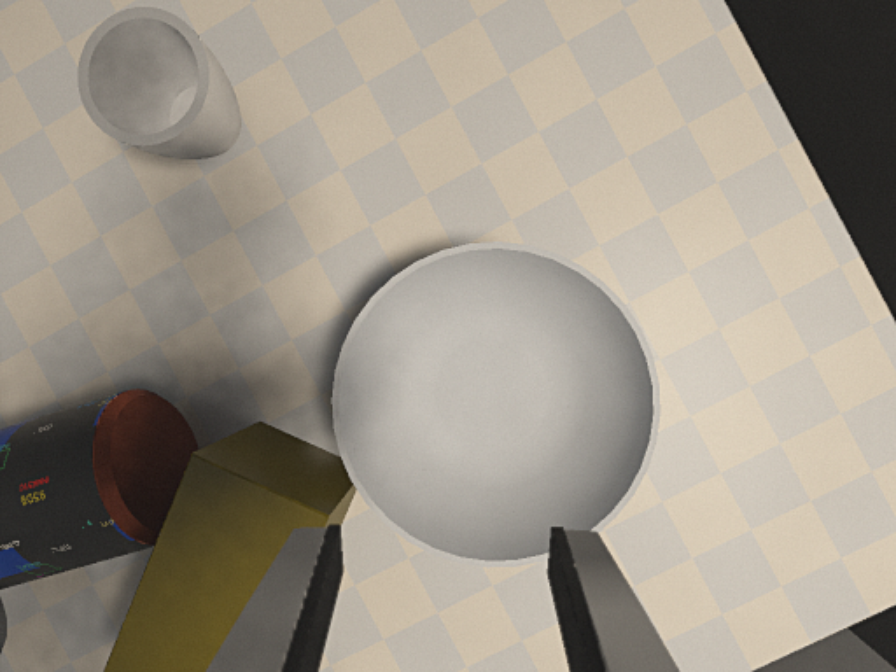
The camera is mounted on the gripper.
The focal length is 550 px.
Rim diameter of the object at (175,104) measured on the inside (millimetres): 49 mm
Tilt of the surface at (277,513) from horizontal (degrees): 0°
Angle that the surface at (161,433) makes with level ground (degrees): 90°
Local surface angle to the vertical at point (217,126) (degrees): 8°
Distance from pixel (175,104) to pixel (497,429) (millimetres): 236 mm
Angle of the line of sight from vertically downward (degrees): 4°
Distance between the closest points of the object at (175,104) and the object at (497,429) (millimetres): 105 mm
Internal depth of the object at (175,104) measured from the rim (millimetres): 48 mm
